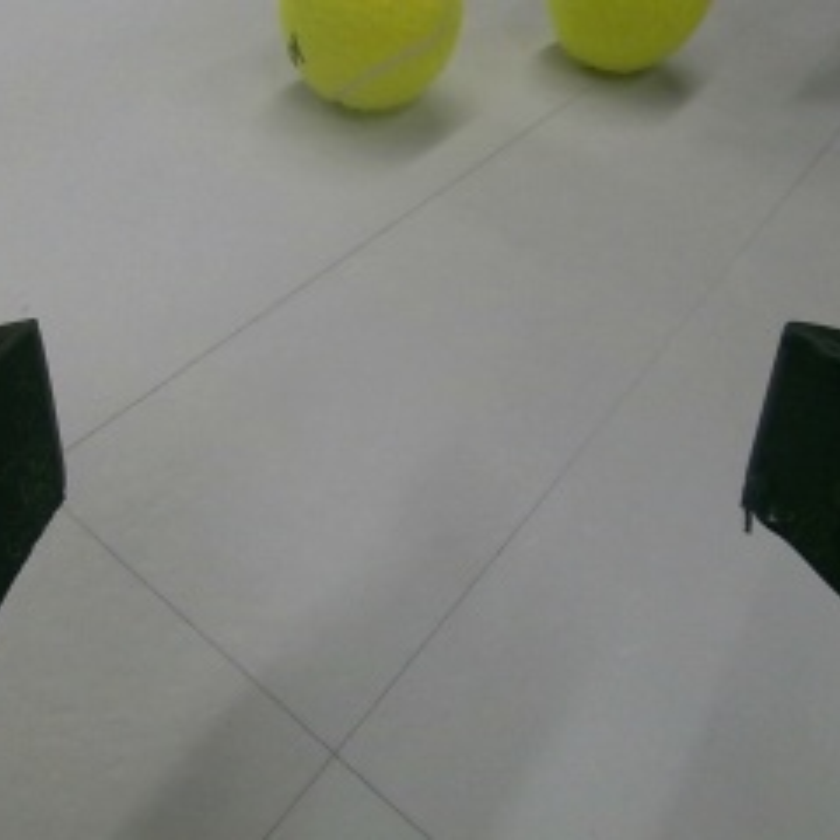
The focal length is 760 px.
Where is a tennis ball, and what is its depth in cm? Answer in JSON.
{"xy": [369, 47], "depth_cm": 25.4}
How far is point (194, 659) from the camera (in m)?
0.147
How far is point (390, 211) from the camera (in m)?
0.252
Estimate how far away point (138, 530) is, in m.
0.165
